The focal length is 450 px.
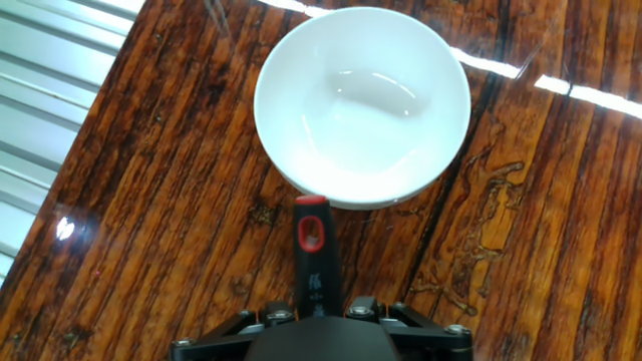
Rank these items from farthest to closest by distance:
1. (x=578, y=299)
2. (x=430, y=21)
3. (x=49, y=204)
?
1. (x=430, y=21)
2. (x=49, y=204)
3. (x=578, y=299)

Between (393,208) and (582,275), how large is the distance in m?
0.15

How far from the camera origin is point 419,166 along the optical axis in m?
0.34

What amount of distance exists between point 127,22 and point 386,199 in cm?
31.5

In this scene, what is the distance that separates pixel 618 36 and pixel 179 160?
0.41 metres

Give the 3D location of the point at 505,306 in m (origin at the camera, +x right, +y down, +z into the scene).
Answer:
(0.140, 0.093, 0.353)

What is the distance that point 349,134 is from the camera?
1.264ft

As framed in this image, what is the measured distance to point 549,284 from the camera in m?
0.36

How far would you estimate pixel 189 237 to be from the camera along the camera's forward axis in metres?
0.38

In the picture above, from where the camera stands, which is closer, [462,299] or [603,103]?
[462,299]

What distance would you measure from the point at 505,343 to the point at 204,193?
0.27 m

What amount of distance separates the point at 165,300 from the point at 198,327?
3.5cm

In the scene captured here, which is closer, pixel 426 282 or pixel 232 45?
pixel 426 282

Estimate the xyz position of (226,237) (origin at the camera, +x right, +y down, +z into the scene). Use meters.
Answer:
(-0.082, 0.042, 0.377)

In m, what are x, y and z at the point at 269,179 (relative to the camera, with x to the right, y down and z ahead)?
(-0.048, -0.006, 0.389)

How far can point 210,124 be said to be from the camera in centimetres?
40.5

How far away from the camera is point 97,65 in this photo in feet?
1.40

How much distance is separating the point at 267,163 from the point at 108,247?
148 millimetres

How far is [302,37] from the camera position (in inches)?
13.78

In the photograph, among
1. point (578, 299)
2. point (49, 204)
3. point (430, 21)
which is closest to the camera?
point (578, 299)

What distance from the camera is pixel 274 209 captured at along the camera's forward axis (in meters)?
0.38

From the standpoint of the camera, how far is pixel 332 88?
1.276 feet

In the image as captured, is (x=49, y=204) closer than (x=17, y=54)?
Yes
